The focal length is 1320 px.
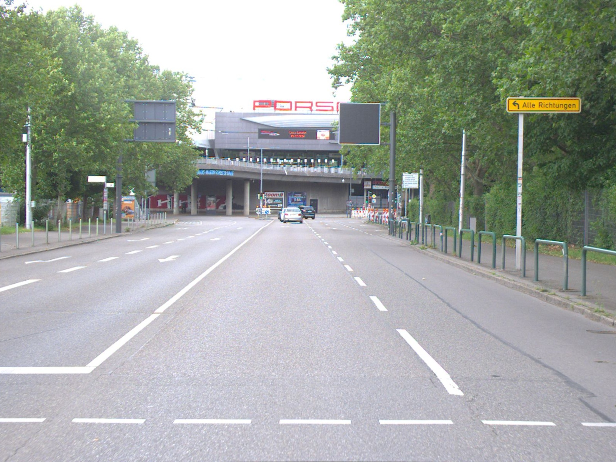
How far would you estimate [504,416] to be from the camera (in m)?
9.80

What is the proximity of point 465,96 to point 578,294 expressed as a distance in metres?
27.8

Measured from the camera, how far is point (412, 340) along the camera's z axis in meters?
15.4

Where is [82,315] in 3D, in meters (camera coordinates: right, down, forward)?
(-3.12, 1.16, 18.27)

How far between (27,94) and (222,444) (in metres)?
46.9

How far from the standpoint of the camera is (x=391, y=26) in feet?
177

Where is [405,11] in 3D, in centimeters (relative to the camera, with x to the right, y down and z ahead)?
(341, -759, 4584)

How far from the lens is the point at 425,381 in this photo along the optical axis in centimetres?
1164

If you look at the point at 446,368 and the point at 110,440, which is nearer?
the point at 110,440

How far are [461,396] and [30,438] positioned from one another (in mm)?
3737

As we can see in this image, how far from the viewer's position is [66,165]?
69.7 m

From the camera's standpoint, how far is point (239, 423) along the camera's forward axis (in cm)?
930

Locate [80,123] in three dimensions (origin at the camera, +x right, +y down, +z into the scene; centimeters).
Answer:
(-1310, -613, 7598)

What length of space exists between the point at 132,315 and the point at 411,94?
57.7 metres

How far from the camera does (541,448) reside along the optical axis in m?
8.53

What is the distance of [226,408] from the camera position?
9.98 metres

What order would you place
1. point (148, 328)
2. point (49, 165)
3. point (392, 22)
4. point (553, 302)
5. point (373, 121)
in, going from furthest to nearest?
point (373, 121) > point (49, 165) > point (392, 22) > point (553, 302) > point (148, 328)

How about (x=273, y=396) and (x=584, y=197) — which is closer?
(x=273, y=396)

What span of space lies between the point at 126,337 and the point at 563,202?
34938 mm

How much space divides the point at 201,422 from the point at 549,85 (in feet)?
103

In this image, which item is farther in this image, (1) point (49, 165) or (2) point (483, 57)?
(1) point (49, 165)

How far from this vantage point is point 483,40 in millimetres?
44800

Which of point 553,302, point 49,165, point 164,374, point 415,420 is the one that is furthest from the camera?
point 49,165
